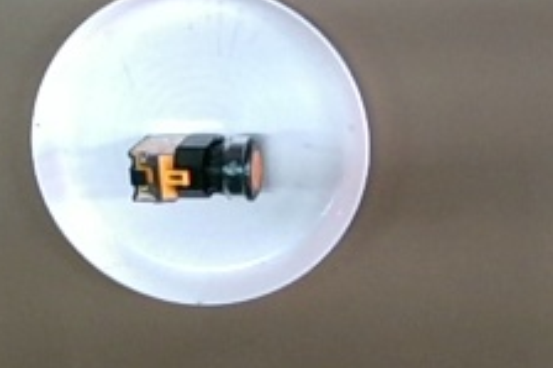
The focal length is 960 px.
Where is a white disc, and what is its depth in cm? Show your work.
Pixel: (198, 55)
Edge pixels: (33, 143), (369, 143)
Span in pixels = 369 - 33 = 336 px
True span ≈ 18.5 cm
Distance from the camera = focal length · true span / span in pixels = 960 · 18.5 / 336 = 52.9 cm
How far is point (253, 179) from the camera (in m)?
0.512
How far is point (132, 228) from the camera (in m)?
0.552
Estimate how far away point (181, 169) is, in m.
0.506
